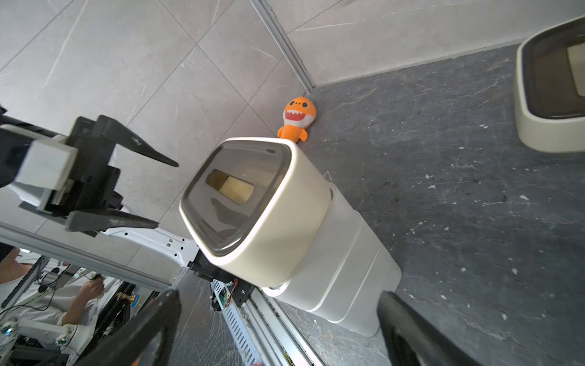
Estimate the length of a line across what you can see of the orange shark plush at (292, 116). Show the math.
Real span ≈ 10.5 cm
Opposite edges: (283, 113), (310, 124)
Apparent span = √((310 - 283)² + (124 - 113)²) = 29 px
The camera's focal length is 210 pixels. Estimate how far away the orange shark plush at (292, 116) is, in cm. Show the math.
Depth = focal length × real span / apparent span = 210 × 10.5 / 29 = 76.0 cm
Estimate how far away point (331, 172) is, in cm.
57.7
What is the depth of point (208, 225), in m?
0.192
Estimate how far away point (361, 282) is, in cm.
26.1
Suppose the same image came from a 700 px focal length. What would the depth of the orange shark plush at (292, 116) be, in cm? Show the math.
Depth = focal length × real span / apparent span = 700 × 10.5 / 29 = 253.4 cm
